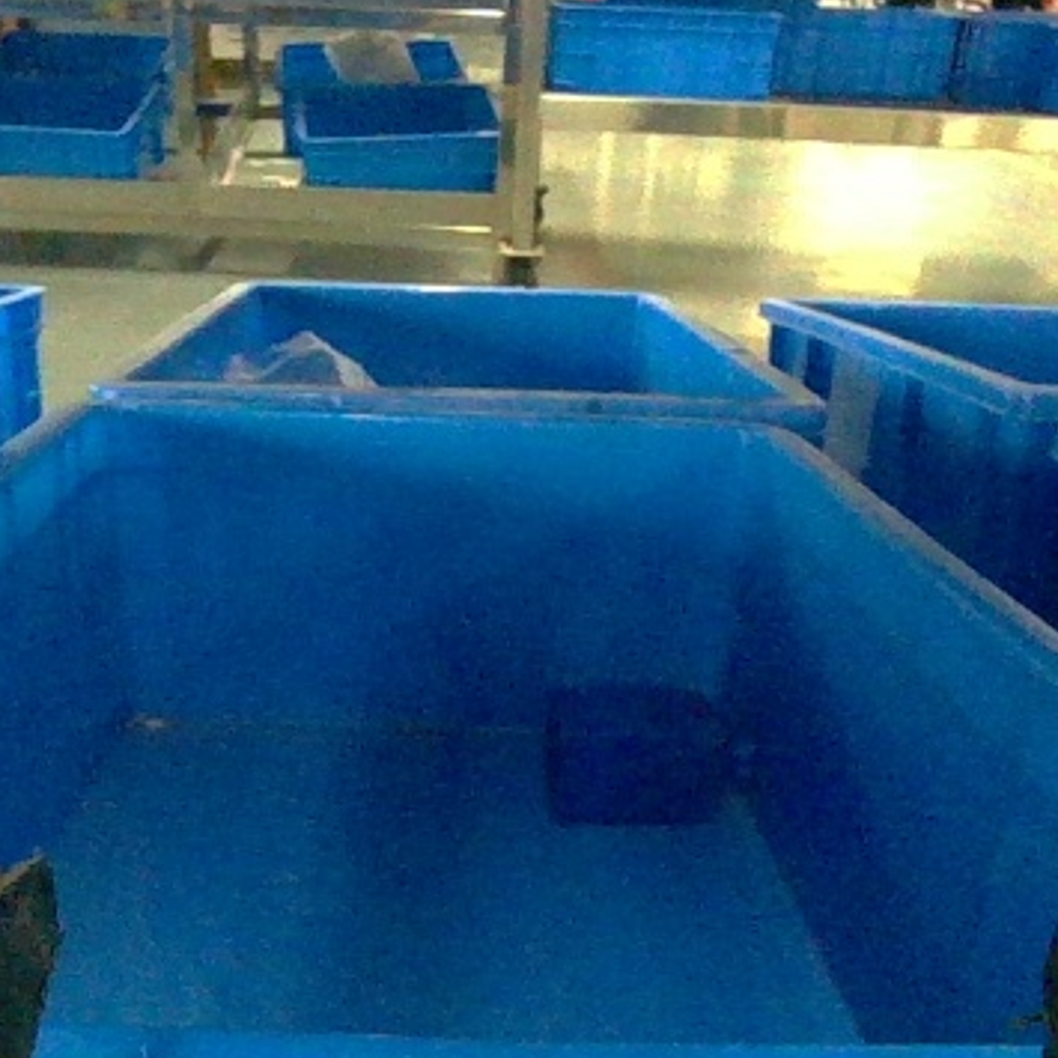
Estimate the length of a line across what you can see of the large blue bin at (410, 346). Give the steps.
True size ≈ 34.9 cm
Edges: (168, 332), (769, 368)
Apparent size = sqrt((769 - 168)^2 + (368 - 332)^2) = 602 px
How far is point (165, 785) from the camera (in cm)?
53.6
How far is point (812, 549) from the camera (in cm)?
45.8
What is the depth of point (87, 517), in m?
0.519
